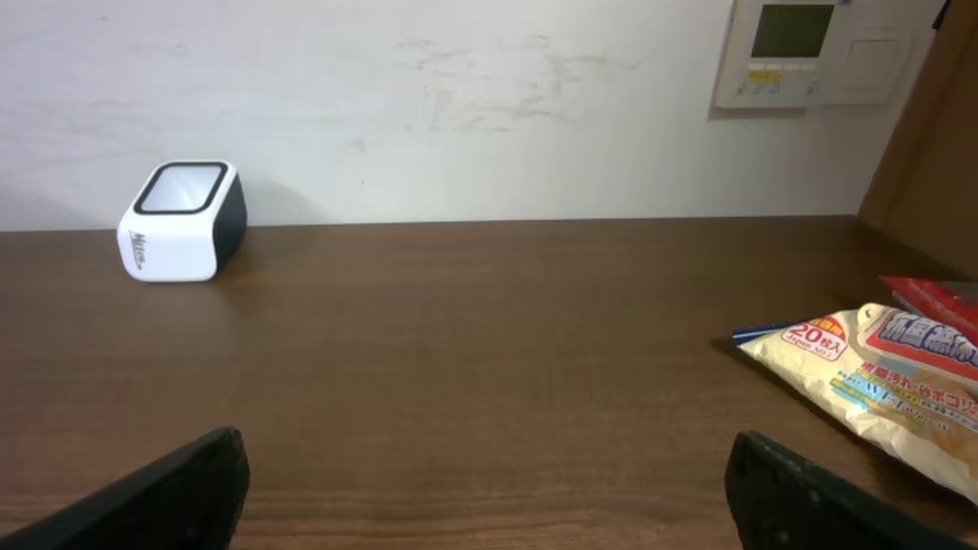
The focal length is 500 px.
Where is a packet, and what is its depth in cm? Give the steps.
Position in the image: (877, 361)
Endpoints: (851, 428), (919, 316)
Apparent size = sqrt((919 - 851)^2 + (428 - 316)^2) = 131 px
Actual size: about 8.8 cm
Distance from the camera = focal length * actual size / apparent size = 500 * 8.8 / 131 = 33.6 cm
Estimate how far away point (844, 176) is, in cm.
64.9
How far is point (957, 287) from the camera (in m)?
0.398
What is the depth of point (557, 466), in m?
0.302
